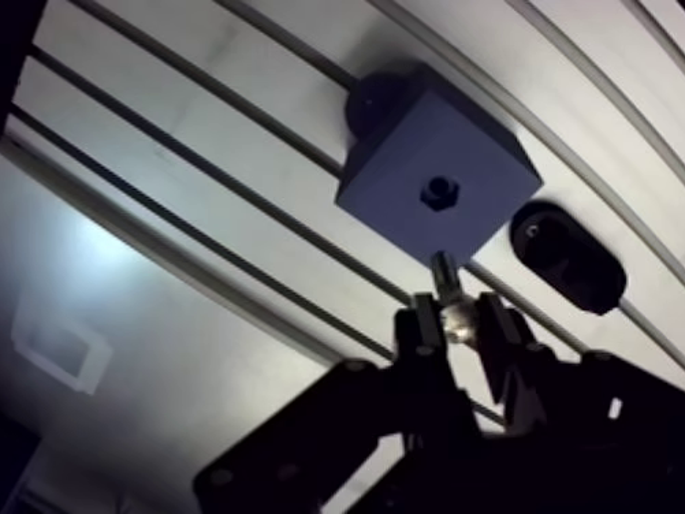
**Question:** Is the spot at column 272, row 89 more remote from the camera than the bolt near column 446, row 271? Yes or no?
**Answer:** Yes.

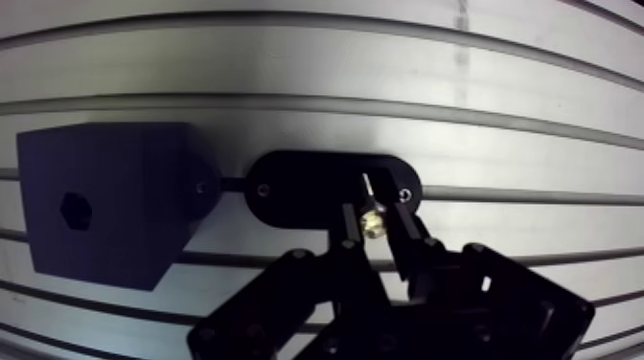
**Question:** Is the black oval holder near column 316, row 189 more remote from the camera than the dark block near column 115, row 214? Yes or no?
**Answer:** Yes.

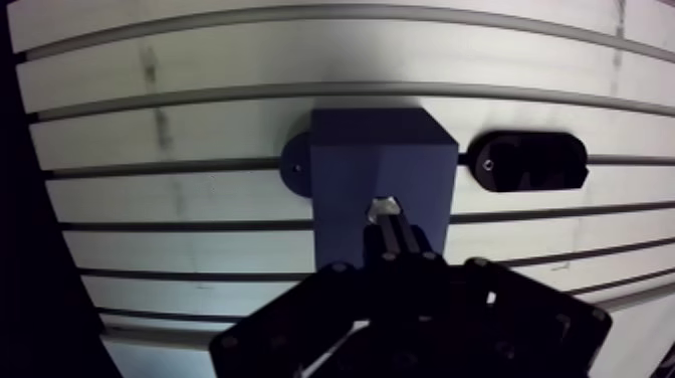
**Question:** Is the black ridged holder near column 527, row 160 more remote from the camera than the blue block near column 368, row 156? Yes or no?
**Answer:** Yes.

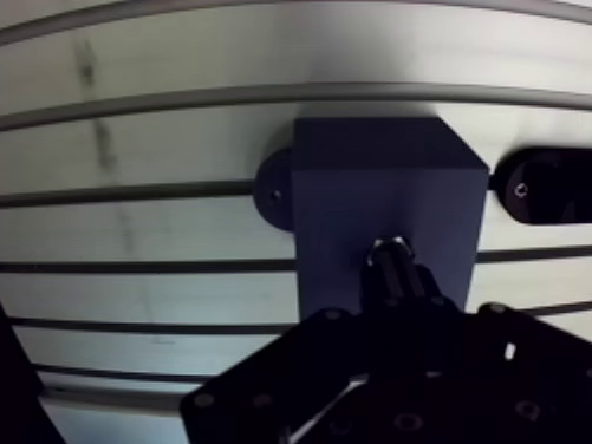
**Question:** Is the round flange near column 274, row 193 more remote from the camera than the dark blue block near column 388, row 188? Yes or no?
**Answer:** Yes.

